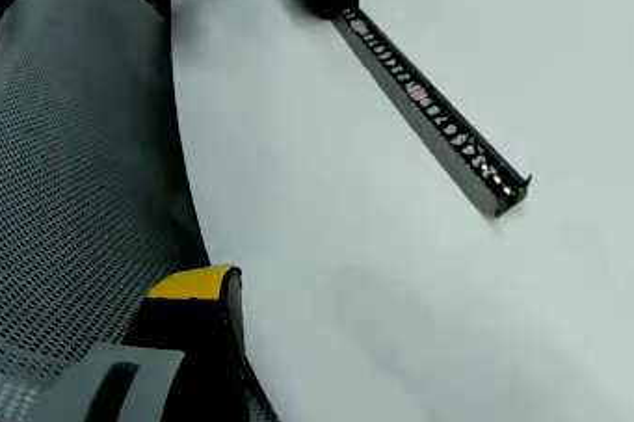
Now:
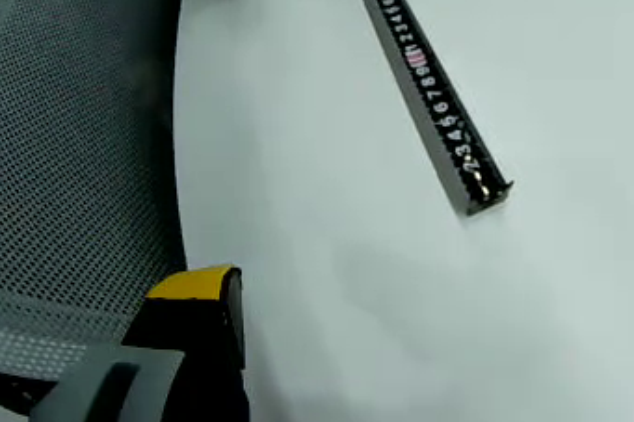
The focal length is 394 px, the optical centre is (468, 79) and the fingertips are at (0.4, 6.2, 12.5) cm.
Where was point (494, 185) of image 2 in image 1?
[514, 185]
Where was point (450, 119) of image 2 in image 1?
[461, 138]
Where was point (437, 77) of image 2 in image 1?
[441, 105]
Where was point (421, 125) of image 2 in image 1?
[434, 148]
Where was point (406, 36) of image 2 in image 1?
[403, 75]
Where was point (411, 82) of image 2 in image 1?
[418, 113]
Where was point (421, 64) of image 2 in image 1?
[422, 96]
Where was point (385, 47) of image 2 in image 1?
[385, 88]
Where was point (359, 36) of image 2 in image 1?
[357, 83]
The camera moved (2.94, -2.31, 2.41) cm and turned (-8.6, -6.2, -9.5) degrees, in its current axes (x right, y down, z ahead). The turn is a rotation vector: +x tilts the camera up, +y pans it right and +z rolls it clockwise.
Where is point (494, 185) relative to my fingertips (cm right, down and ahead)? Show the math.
Match in image 1: (514, 185)
Lens distortion: small
Corrected for the turn = (514, 185) rotated by (8.6, 6.2, 9.5) degrees = (543, 134)
Shift in y = 134 - 185 = -51 px
Pixels from centre = 134 - 79 = 55 px
Depth = (focal length * move down - pixels from centre * move ahead) / shift = (394 * (-2.31) - 55 * 2.41) / (-51) = (-910.14 - 132.55) / (-51) = -1042.69 / (-51) = 20.4 cm
Right of the camera = (x - centre x) * depth / focal length = (494 - 468) * 20.4 / 394 = 1.3 cm
Down from the camera = (y - centre y) * depth / focal length = (185 - 79) * 20.4 / 394 = 5.5 cm
From the fingertips = (right, down, depth) - fingertips = (1.3, 5.5, 20.4) - (0.4, 6.2, 12.5) = (0.9, -0.7, 7.9) cm
Would the fingertips close on that exact spot? no
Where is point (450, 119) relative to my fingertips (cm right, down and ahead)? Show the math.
Match in image 1: (461, 138)
Lens distortion: small
Corrected for the turn = (461, 138) rotated by (8.6, 6.2, 9.5) degrees = (499, 80)
Shift in x = 499 - 450 = 49 px
Pixels from centre = 499 - 468 = 31 px
Depth = (focal length * move right - pixels from centre * move ahead) / shift = (394 * 2.94 - 31 * 2.41) / 49 = (1158.36 - 74.71) / 49 = 1083.65 / 49 = 22.1 cm
Right of the camera = (x - centre x) * depth / focal length = (450 - 468) * 22.1 / 394 = -1.0 cm
Down from the camera = (y - centre y) * depth / focal length = (119 - 79) * 22.1 / 394 = 2.2 cm
From the fingertips = (right, down, depth) - fingertips = (-1.0, 2.2, 22.1) - (0.4, 6.2, 12.5) = (-1.4, -4.0, 9.6) cm
Would the fingertips close on that exact spot? no
